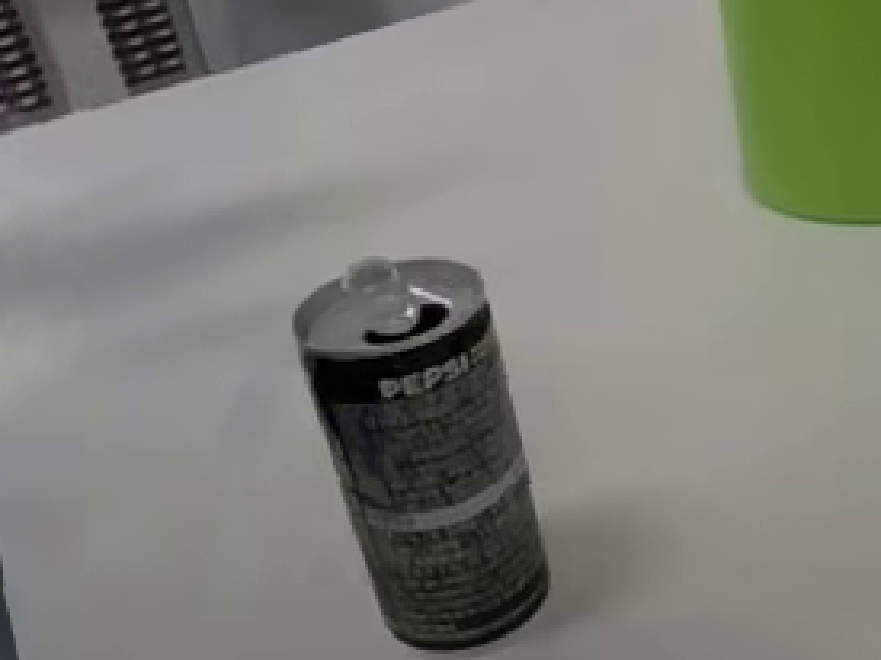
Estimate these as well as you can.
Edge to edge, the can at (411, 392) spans 4.8 centimeters.
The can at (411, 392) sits 31.8 centimeters from the camera.
